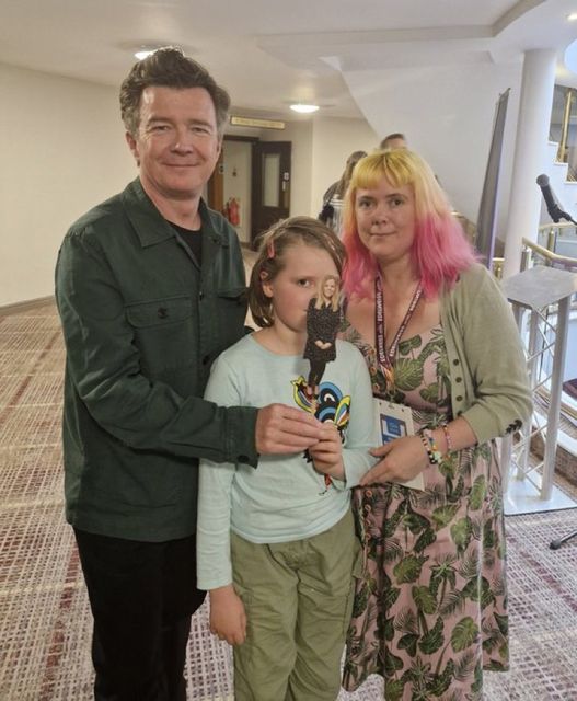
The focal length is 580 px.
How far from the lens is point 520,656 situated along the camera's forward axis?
6.12ft

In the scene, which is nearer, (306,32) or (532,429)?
(532,429)

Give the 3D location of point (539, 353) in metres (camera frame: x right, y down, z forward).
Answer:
(1.18, 0.01, 2.72)

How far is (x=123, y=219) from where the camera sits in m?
1.02

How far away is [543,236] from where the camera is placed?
22.1 feet

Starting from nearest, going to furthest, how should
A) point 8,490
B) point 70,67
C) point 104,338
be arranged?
point 104,338 → point 8,490 → point 70,67

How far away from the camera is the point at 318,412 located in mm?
1062

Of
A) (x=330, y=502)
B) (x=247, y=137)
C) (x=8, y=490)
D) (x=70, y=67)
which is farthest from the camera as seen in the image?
(x=247, y=137)

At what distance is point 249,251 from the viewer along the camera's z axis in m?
11.2

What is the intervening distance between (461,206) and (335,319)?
6878mm

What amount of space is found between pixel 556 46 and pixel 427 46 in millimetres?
968

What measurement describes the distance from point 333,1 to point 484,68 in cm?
252

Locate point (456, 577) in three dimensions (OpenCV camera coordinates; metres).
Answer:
(0.36, 0.48, 1.24)

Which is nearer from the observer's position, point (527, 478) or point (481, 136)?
point (527, 478)

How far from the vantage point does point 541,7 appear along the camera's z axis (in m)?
3.50

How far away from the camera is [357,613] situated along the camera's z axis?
1303mm

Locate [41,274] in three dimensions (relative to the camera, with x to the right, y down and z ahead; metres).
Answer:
(-2.83, -0.87, 6.63)

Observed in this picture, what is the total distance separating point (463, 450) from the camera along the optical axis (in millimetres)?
1241

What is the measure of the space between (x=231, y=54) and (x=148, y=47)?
717 millimetres

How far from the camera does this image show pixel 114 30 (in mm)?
4418

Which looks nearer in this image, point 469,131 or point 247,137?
point 469,131

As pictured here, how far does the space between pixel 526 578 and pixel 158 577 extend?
1648mm

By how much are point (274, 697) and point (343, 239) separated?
964 millimetres
